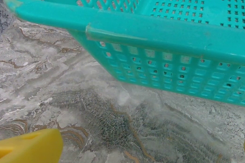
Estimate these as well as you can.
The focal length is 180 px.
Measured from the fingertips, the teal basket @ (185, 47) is 0.050 m away.
